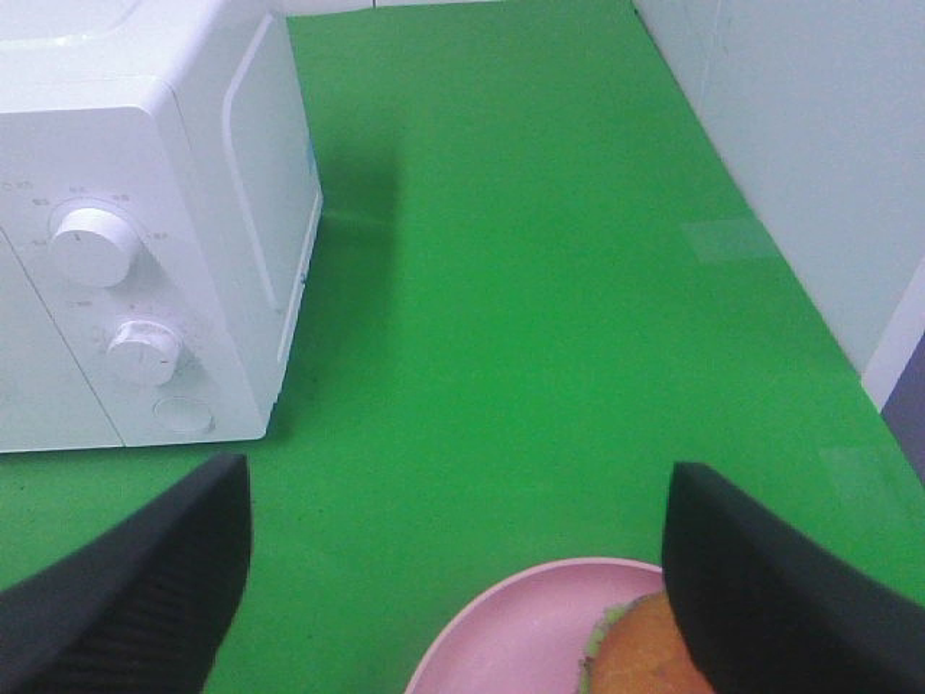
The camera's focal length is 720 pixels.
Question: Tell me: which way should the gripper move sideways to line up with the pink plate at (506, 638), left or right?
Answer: Right

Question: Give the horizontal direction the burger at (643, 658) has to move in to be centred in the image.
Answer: Left

